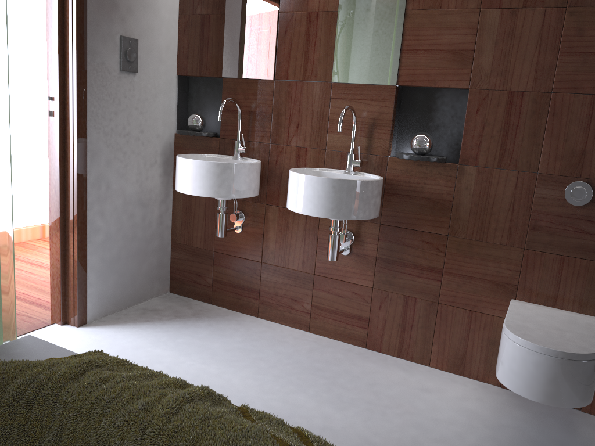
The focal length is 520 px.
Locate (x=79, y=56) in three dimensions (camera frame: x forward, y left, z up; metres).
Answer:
(2.29, 0.97, 0.74)

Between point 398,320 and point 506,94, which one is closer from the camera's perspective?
point 506,94

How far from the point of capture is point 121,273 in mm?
2732

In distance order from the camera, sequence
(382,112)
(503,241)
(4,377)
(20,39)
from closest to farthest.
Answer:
(4,377) < (503,241) < (382,112) < (20,39)

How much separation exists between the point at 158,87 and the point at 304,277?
1.27 meters

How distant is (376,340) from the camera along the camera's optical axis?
8.28 ft

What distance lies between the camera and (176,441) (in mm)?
938

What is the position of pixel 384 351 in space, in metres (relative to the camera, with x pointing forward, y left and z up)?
(2.51, -0.43, -0.63)

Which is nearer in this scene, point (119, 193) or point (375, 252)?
point (375, 252)

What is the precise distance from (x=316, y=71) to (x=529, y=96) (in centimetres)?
96

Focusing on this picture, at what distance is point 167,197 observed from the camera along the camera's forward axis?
2.96 metres

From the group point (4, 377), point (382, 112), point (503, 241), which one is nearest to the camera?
point (4, 377)

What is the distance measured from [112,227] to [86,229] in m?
0.16

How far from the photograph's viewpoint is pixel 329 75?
2446mm

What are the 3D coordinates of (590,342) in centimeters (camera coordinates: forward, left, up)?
(172, -98, -40)

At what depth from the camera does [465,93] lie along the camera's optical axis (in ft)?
7.50

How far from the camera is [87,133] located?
94.4 inches

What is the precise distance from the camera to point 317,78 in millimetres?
2474

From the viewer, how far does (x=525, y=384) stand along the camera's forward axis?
1.72 m

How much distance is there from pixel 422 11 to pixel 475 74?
36 centimetres

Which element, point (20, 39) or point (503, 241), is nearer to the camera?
point (503, 241)

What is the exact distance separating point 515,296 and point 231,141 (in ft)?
5.20

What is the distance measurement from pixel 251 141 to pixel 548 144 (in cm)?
140
